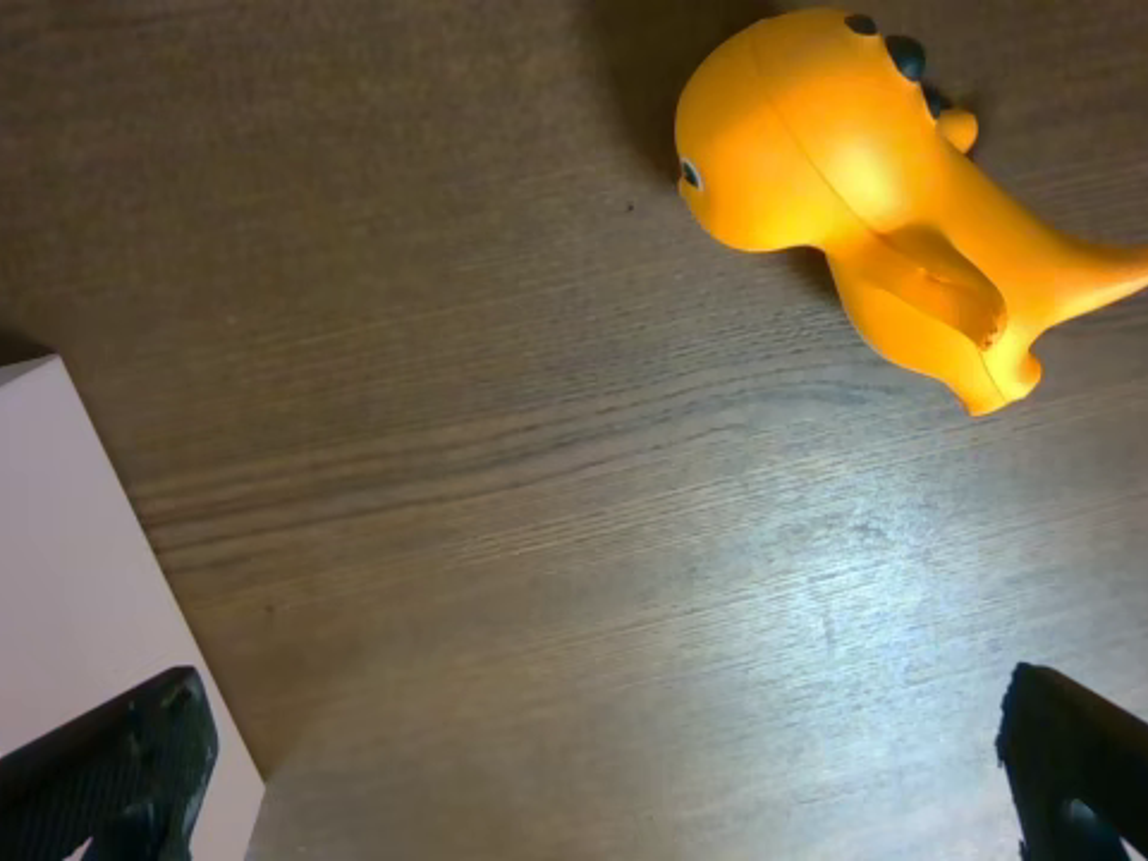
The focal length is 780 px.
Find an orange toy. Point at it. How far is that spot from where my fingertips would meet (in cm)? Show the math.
Where the fingertips would meet: pixel (587, 713), depth ~ 9.5 cm
Orange toy: pixel (826, 166), depth ~ 20.1 cm
Forward = object depth - fingertip depth = 20.1 - 9.5 = 10.6 cm
Right of the fingertips ~ 6.2 cm
Down from the fingertips ~ -10.3 cm
Straight-line distance = sqrt(forward**2 + right**2 + down**2) = sqrt(10.6**2 + 6.2**2 + (-10.3)**2) = 16.0 cm
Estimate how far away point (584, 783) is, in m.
0.337
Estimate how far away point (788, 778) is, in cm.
35.5
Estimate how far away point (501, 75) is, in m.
0.239
